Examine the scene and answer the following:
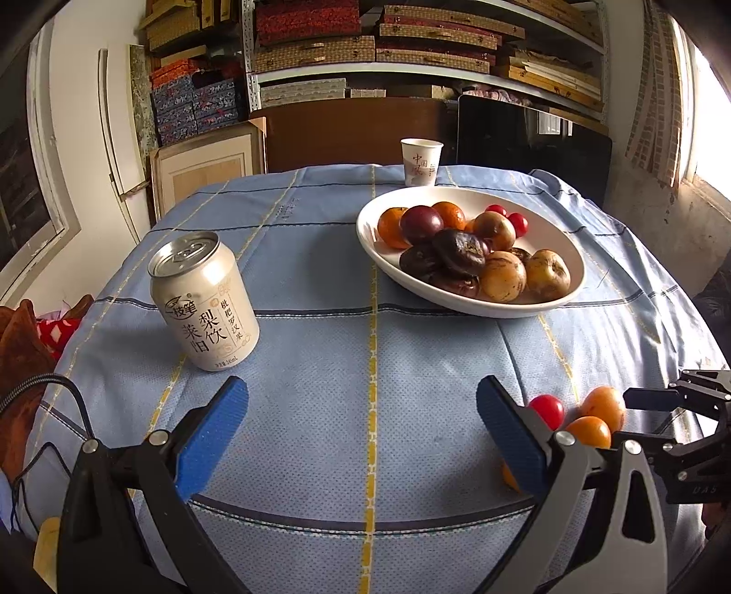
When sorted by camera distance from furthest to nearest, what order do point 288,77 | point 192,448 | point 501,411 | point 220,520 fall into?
point 288,77, point 220,520, point 501,411, point 192,448

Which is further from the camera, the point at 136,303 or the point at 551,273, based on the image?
the point at 136,303

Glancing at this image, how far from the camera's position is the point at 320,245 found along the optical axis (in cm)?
31.6

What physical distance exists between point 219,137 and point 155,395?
129.4 centimetres

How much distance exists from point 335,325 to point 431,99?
1.236 m

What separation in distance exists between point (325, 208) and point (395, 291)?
0.215m

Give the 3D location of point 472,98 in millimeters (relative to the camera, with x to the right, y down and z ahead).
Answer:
(470, -865, 896)

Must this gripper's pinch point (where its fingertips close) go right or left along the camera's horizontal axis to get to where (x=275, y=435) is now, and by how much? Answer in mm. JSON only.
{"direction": "left", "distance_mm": 54}

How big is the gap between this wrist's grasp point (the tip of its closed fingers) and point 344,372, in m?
0.064

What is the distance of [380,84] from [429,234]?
125.5cm

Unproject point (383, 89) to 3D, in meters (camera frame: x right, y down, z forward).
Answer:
(0.099, -0.979, 1.029)

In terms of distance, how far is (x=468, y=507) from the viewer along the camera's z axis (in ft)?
0.384

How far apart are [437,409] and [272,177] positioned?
0.549 m

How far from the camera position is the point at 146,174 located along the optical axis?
1.043 m

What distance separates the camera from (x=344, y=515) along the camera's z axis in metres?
0.119

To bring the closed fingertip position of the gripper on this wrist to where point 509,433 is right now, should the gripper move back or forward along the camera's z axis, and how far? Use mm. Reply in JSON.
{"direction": "back", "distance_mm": 53}

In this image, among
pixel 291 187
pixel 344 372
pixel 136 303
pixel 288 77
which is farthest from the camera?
pixel 288 77

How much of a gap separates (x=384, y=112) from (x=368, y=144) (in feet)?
0.563

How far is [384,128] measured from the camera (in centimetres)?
107.3

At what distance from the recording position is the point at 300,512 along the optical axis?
0.119 meters

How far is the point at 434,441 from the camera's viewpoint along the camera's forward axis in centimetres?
15.0

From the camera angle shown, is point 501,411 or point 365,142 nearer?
point 501,411

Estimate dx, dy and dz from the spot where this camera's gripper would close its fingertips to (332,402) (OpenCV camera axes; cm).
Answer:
(-1.9, 3.1, 4.3)

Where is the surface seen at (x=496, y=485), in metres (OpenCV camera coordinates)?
(0.078, 0.108, 0.124)

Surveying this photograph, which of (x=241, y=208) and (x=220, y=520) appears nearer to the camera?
(x=220, y=520)

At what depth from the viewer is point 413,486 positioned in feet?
0.430

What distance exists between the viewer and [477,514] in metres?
0.112
